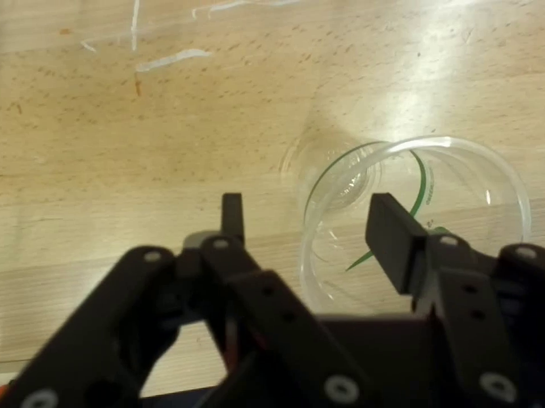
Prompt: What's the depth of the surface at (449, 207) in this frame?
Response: 298 mm from the camera.

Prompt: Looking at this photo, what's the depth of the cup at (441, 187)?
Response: Looks like 291 mm.

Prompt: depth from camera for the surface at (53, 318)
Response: 274 mm from the camera.

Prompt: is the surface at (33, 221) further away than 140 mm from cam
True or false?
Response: true

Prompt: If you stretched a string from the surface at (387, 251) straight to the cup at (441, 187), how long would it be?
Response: 152 mm

